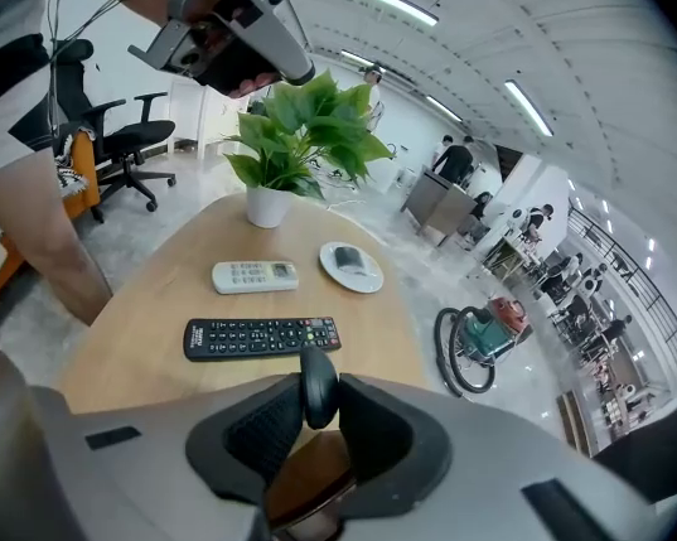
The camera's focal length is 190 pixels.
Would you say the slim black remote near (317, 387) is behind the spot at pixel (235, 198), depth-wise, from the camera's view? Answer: no
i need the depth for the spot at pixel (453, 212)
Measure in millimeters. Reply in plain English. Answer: The camera is separated from the spot at pixel (453, 212) by 2141 millimeters.
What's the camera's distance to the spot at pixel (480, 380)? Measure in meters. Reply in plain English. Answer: The camera sees the spot at pixel (480, 380) at a depth of 1.013 meters.
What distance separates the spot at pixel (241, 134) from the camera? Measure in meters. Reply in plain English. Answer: Along the camera's viewing axis, the spot at pixel (241, 134) is 0.245 meters out.
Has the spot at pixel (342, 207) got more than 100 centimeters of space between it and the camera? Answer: yes
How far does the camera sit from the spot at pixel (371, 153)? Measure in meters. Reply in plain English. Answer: Looking through the camera, the spot at pixel (371, 153) is about 0.316 meters away.
